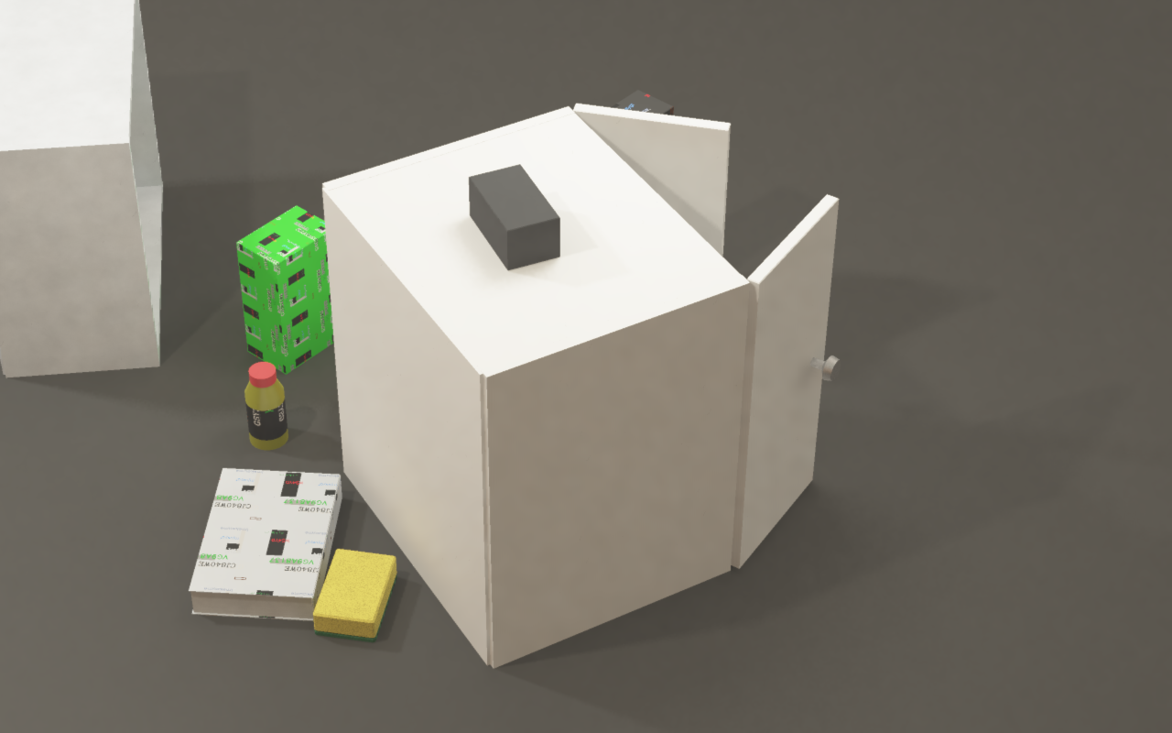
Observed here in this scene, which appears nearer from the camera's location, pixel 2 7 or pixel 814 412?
pixel 814 412

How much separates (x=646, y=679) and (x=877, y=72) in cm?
120.4

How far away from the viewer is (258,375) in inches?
104.04

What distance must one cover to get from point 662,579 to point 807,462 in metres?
0.237

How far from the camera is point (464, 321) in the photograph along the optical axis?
2253 mm

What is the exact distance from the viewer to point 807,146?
125.09 inches

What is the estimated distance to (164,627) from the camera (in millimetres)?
2481

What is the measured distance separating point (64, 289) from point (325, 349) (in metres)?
0.317

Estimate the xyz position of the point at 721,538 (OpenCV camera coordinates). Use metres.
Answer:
(0.144, 0.182, 2.512)

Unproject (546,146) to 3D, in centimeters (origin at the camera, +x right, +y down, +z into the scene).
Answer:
(-4.2, -23.1, 248.1)

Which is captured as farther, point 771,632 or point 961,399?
point 961,399

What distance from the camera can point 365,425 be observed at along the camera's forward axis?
2544mm

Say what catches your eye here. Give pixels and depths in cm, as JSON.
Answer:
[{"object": "book", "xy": [266, 544], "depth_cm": 252.7}]

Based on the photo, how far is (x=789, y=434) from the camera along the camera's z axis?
253.9cm

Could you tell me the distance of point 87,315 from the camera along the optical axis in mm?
2748

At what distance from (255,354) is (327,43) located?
2.302 ft

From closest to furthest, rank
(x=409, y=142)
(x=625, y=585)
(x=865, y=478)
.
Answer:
(x=625, y=585) → (x=865, y=478) → (x=409, y=142)

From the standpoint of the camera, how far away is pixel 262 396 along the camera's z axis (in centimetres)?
264.9
